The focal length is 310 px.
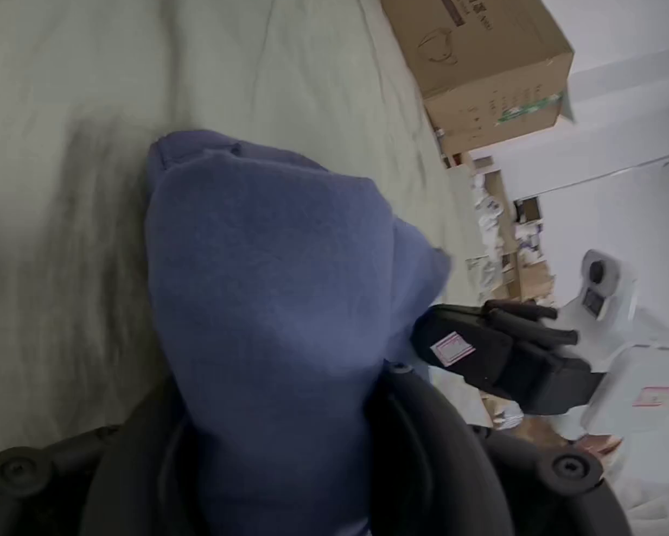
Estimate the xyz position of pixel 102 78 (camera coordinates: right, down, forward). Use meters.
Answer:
(-0.076, -0.061, 0.068)

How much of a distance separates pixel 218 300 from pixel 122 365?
4.1cm

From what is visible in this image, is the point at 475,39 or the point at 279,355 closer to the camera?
the point at 279,355

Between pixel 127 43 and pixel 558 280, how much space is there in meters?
3.298

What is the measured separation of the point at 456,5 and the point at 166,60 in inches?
40.50

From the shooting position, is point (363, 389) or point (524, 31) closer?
point (363, 389)

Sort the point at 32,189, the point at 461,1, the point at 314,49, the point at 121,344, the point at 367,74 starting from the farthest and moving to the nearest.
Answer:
1. the point at 461,1
2. the point at 367,74
3. the point at 314,49
4. the point at 121,344
5. the point at 32,189

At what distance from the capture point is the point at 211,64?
114 millimetres

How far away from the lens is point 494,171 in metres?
1.647

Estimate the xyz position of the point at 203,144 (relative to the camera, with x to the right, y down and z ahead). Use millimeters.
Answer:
(-43, -40, 89)

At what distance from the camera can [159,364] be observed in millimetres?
83

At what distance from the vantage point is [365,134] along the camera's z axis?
0.274 m

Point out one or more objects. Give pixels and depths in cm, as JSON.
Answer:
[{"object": "shirt", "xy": [267, 290], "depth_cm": 6.8}]

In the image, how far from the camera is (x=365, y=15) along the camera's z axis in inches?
17.29

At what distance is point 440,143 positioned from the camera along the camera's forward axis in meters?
0.927

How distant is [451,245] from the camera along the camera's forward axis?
63.0 centimetres

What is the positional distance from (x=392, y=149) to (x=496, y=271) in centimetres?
86.8

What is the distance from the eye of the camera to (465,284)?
2.540ft
